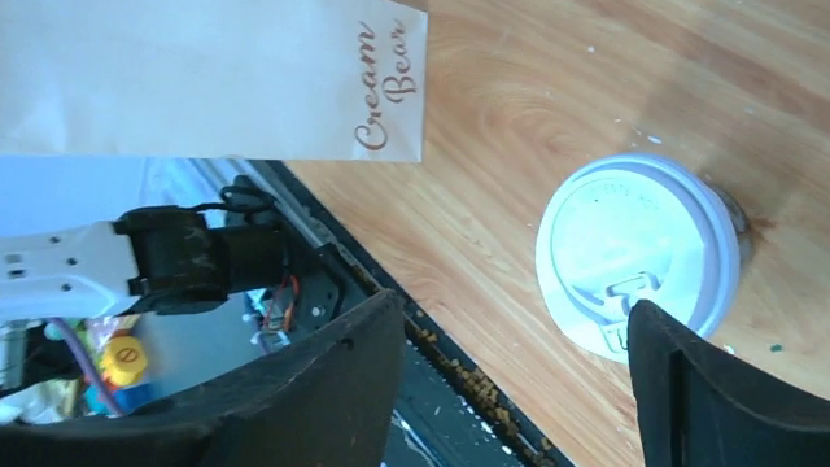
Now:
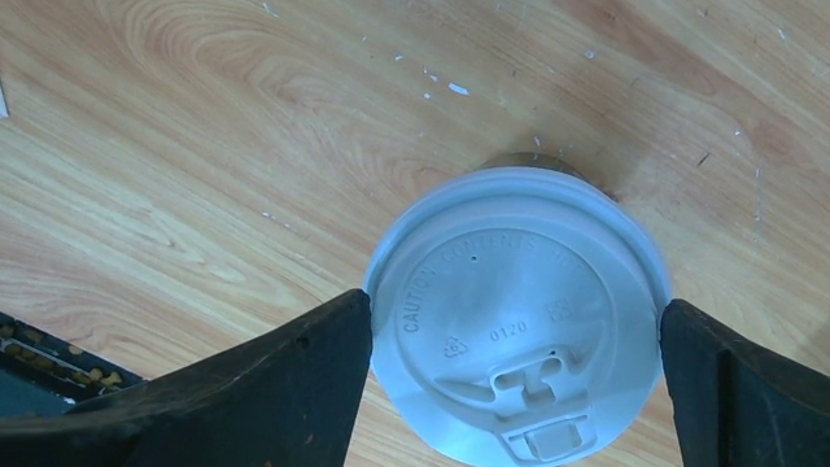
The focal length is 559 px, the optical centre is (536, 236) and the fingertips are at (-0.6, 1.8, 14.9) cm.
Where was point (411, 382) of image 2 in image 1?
[556, 282]
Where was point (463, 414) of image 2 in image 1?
[583, 310]
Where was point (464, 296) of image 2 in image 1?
[591, 226]
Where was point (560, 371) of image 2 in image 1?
[646, 287]
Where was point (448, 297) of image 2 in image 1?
[581, 226]
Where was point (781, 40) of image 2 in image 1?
out of view
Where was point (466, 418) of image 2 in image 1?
[584, 312]
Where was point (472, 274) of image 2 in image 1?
[592, 210]
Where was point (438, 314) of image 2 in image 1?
[575, 238]
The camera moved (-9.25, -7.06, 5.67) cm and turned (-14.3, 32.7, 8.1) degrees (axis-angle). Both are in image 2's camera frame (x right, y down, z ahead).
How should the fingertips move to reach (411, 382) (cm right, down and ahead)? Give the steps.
Match in image 1: (556, 282)
Lens distortion: small
Corrected for the turn = (556, 282) rotated by (14.3, -32.7, -8.1) degrees = (199, 156)
Shift in y = 156 - 382 = -226 px
Pixels from centre = 156 - 236 = -80 px
Depth = (focal length * move down - pixels from centre * move ahead) / shift = (559 * (-7.06) - (-80) * 5.67) / (-226) = (-3946.54 - (-453.6)) / (-226) = -3492.94 / (-226) = 15.5 cm
Right of the camera = (x - centre x) * depth / focal length = (411 - 536) * 15.5 / 559 = -3.5 cm
Down from the camera = (y - centre y) * depth / focal length = (382 - 236) * 15.5 / 559 = 4.0 cm
From the fingertips = (right, down, depth) - fingertips = (-3.5, 4.0, 15.5) - (-0.6, 1.8, 14.9) = (-2.9, 2.2, 0.6) cm
Would closing now pinch that exact spot? no
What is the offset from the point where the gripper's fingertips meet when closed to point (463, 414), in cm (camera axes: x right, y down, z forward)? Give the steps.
Match in image 1: (583, 310)
Lens distortion: small
Corrected for the turn = (583, 310) rotated by (14.3, -32.7, -8.1) degrees = (241, 184)
Shift in y = 184 - 414 = -230 px
Pixels from centre = 184 - 236 = -52 px
Depth = (focal length * move down - pixels from centre * move ahead) / shift = (559 * (-7.06) - (-52) * 5.67) / (-230) = (-3946.54 - (-294.84)) / (-230) = -3651.7 / (-230) = 15.9 cm
Right of the camera = (x - centre x) * depth / focal length = (463 - 536) * 15.9 / 559 = -2.1 cm
Down from the camera = (y - centre y) * depth / focal length = (414 - 236) * 15.9 / 559 = 5.1 cm
From the fingertips = (right, down, depth) - fingertips = (-2.1, 5.1, 15.9) - (-0.6, 1.8, 14.9) = (-1.5, 3.3, 1.0) cm
Would closing now pinch that exact spot? no
